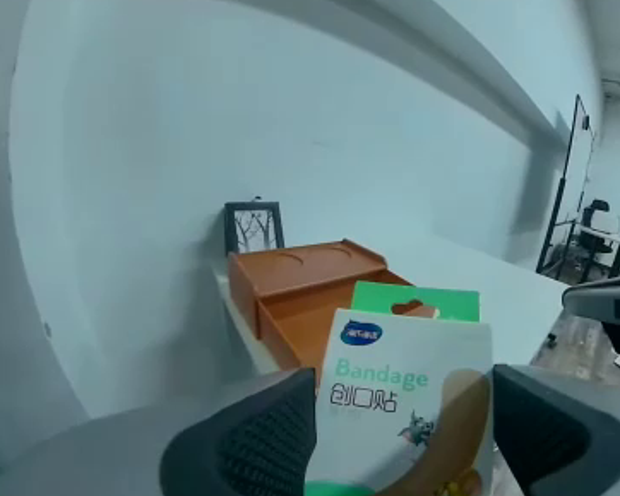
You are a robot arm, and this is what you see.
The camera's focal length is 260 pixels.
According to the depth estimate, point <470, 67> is eight hundred twenty-nine millimetres from the camera.
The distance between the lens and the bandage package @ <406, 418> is seventy-four millimetres.
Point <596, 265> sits two thousand one hundred seventy-nine millimetres from the camera.
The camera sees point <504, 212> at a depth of one thousand four hundred twelve millimetres.
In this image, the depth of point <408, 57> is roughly seven hundred forty-three millimetres.
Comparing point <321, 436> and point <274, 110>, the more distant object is point <274, 110>.
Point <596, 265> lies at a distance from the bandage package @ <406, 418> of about four thousand five hundred one millimetres.
